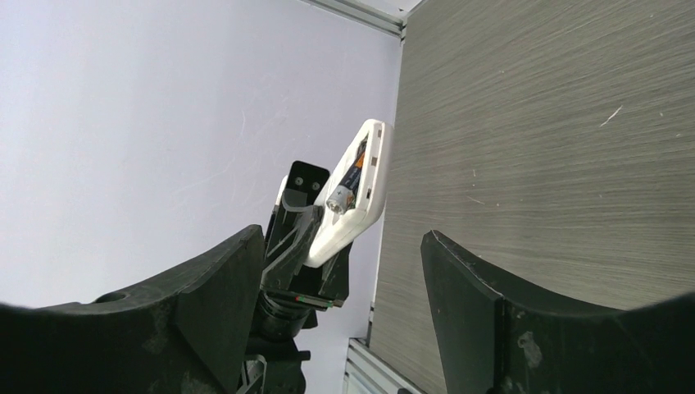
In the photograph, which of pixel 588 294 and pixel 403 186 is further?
pixel 403 186

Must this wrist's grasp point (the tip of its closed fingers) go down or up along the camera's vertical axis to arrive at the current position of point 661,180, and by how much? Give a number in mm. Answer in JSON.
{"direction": "up", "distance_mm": 32}

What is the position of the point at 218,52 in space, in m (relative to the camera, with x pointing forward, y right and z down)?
(0.687, -0.256, -0.283)

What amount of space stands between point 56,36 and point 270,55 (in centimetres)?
35.8

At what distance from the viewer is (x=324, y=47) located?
0.777 meters

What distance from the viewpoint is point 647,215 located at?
1.015 feet

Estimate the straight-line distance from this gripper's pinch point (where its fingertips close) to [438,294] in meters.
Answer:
0.047

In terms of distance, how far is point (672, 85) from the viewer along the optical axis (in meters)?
0.308

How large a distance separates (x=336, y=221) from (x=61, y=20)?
0.698 metres

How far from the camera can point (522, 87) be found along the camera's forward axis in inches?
17.97

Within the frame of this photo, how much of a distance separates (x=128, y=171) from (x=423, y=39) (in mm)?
604

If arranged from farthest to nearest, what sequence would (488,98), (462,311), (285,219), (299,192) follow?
1. (488,98)
2. (299,192)
3. (285,219)
4. (462,311)

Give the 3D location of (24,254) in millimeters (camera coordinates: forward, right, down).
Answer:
(559, -518, 89)

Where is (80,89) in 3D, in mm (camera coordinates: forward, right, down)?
(595, -457, -184)

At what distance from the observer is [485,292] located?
0.269 ft

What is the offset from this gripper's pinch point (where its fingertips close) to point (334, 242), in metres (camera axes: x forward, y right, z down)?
(0.048, -0.005, 0.008)

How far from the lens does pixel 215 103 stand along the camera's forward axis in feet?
2.234

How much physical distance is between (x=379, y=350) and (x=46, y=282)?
57.9 cm

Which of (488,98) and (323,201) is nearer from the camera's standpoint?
(323,201)

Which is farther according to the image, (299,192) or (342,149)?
(342,149)

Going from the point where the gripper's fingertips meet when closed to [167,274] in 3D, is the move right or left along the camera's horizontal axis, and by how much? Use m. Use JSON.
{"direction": "left", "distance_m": 0.046}

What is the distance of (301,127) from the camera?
749 mm

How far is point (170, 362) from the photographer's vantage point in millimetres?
71

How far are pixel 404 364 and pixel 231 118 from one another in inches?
21.74

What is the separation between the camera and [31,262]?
562mm

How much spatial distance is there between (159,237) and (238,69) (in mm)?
355

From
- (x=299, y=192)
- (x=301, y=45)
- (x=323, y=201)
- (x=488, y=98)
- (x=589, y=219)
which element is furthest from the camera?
(x=301, y=45)
